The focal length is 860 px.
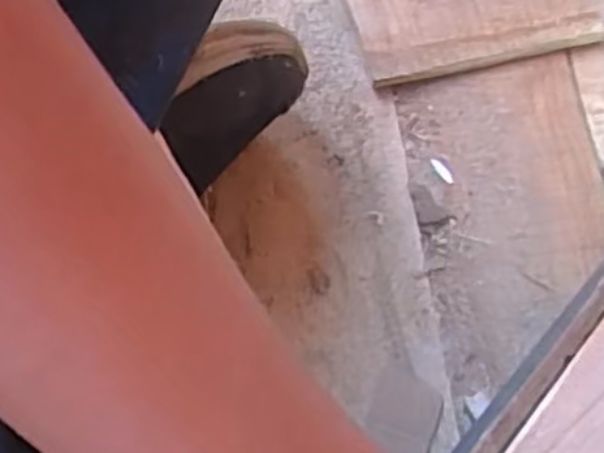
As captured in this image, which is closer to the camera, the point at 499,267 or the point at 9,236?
the point at 9,236

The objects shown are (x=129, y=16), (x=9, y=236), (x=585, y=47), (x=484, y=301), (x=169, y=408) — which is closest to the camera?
(x=9, y=236)

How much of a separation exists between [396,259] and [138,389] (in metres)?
0.233

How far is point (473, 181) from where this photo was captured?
1.319 ft

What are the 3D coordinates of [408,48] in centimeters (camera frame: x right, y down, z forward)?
(5.1, -8.6, 42.0)

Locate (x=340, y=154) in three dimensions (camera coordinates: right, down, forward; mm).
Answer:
(18, -34, 408)

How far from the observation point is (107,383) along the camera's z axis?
6.37 inches

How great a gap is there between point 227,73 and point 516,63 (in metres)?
0.158

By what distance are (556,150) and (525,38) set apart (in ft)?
0.196

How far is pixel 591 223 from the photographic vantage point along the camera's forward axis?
1.291 feet

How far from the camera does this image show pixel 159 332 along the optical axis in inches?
6.57

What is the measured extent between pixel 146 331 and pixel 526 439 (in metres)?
0.166

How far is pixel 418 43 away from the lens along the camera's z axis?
422 mm

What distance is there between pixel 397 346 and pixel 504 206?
84mm

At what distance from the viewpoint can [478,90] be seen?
0.421m

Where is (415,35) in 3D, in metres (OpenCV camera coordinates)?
(0.055, -0.093, 0.423)

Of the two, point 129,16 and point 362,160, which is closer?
point 129,16

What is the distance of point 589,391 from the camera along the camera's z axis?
294mm

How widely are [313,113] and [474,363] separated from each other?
140 mm

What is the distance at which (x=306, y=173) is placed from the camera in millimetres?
403

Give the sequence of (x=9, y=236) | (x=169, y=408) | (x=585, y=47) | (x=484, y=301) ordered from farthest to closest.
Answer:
1. (x=585, y=47)
2. (x=484, y=301)
3. (x=169, y=408)
4. (x=9, y=236)

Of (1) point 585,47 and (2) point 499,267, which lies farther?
(1) point 585,47

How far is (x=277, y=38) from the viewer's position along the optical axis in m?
0.353
